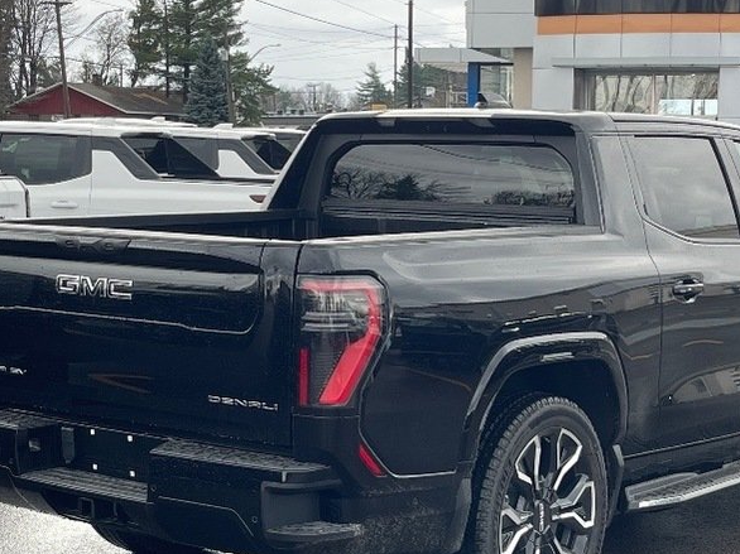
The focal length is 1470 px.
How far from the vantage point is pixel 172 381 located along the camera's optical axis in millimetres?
4571

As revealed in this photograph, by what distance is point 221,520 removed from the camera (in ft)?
14.2

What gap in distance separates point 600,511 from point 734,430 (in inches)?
41.2

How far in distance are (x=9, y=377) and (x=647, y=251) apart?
235cm

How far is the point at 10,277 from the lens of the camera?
5024mm

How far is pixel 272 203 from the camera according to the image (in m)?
6.46

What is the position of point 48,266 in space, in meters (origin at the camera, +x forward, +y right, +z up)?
(4.91, -1.07, 0.03)

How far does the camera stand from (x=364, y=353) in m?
4.32

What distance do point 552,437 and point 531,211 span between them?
3.67 ft

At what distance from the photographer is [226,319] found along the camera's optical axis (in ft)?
14.5

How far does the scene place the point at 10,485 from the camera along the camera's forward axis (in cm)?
485

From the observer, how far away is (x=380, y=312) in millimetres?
4340

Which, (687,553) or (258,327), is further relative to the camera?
(687,553)

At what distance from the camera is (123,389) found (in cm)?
470

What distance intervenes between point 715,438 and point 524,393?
4.09ft

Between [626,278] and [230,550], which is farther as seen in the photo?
[626,278]

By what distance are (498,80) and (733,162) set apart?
48795mm

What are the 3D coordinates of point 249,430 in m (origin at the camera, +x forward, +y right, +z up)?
(4.41, -0.36, -0.46)

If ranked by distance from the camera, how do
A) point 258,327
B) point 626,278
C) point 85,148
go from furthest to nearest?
point 85,148, point 626,278, point 258,327

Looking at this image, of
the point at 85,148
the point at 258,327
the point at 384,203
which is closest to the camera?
the point at 258,327

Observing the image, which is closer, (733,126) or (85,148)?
(733,126)

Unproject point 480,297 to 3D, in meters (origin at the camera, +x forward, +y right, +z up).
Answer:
(4.68, 0.35, -0.06)

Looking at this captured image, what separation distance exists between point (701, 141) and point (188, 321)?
262cm
